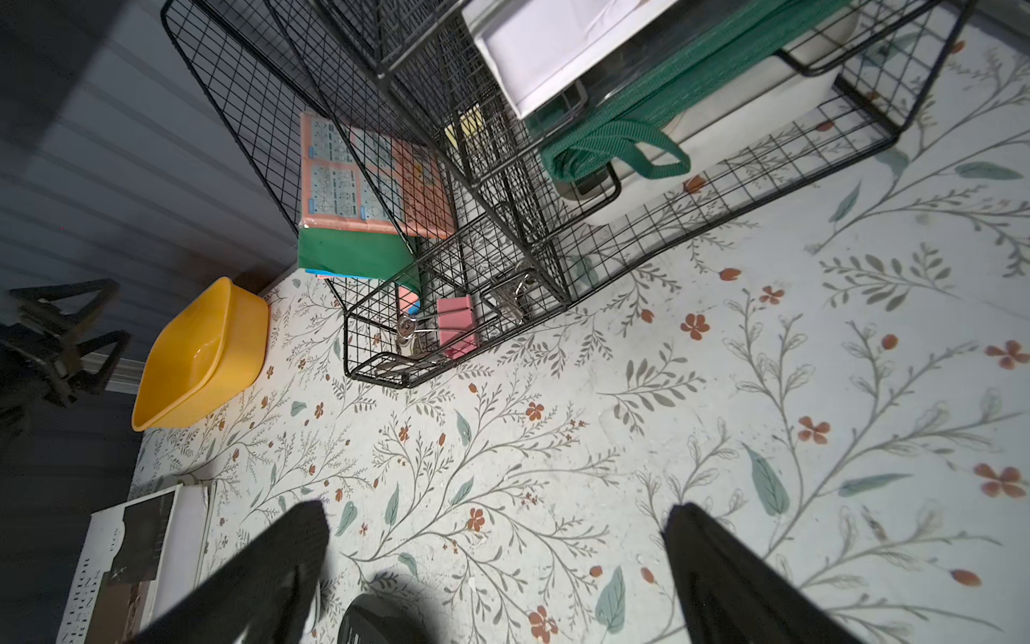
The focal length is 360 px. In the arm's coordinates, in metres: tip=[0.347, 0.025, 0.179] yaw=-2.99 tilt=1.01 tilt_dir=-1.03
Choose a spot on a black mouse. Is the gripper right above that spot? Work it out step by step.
Black mouse: at (379, 621)
Spot straight below the gripper: (641, 509)
Gap right in the picture ≈ -0.192 m
Gap up in the picture ≈ -0.072 m
Picture right, in the arm's axes = (cos(yaw), sin(yaw)) = (cos(-2.99), sin(-2.99)) = (-0.989, -0.151)
Picture up, in the arm's axes = (-sin(yaw), cos(yaw)) = (0.151, -0.989)
Move = gap right × picture right + gap up × picture up = -0.192 × (-0.989, -0.151) + (-0.072) × (0.151, -0.989) = (0.179, 0.100) m
New position = tip + move = (0.347, 0.025) + (0.179, 0.100) = (0.526, 0.125) m
Length of the move = √(0.179² + 0.100²) = 0.205 m
Lined up (within 0.02 m)? 0.205 ≥ 0.02, so no
